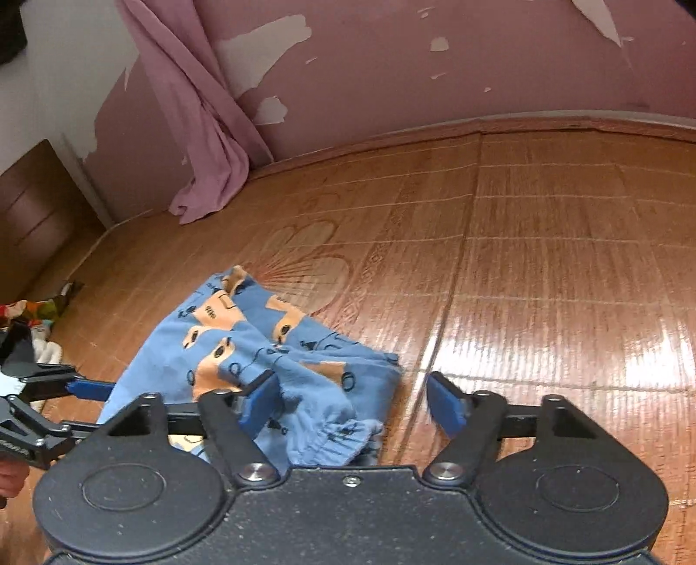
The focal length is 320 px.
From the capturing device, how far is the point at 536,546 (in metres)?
0.033

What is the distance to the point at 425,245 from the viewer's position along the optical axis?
25.1cm

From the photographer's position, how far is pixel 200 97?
1.561ft

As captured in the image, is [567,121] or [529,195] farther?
[567,121]

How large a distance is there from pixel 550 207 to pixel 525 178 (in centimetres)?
5.5

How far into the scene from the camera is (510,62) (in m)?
0.321

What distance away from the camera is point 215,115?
0.505 metres

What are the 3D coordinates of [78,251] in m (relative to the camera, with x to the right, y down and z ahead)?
(-1.101, -0.195, 0.933)

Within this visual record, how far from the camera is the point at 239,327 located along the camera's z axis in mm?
205

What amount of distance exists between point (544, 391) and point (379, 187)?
27.8cm

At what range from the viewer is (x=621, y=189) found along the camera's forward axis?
209 millimetres

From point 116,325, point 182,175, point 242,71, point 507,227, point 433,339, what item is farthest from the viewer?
point 182,175

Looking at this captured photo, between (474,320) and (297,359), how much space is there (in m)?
0.106

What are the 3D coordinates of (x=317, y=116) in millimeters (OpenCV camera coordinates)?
(-66, -324, 504)

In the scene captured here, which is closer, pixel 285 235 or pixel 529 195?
pixel 529 195

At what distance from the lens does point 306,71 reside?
444mm

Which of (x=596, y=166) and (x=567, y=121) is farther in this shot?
(x=567, y=121)

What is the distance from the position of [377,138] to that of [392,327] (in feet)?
1.203

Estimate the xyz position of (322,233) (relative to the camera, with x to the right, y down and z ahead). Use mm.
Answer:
(-32, -67, 320)

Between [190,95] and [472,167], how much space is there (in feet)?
1.703

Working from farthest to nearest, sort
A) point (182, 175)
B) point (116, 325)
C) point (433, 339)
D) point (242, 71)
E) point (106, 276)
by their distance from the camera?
point (182, 175)
point (106, 276)
point (242, 71)
point (116, 325)
point (433, 339)

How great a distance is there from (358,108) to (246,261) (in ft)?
1.074

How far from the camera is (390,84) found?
0.418 metres
